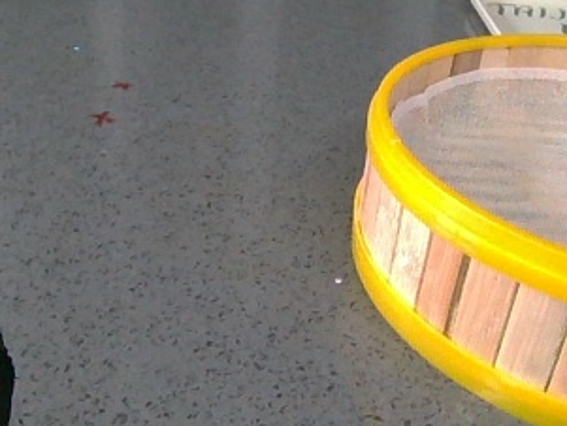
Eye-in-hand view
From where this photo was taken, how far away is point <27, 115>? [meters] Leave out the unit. 0.424
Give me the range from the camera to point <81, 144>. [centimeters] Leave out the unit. 40.0
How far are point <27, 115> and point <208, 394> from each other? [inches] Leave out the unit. 9.4
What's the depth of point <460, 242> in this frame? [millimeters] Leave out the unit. 246
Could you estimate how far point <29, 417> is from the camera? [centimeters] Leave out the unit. 24.0
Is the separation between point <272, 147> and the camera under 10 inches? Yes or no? No
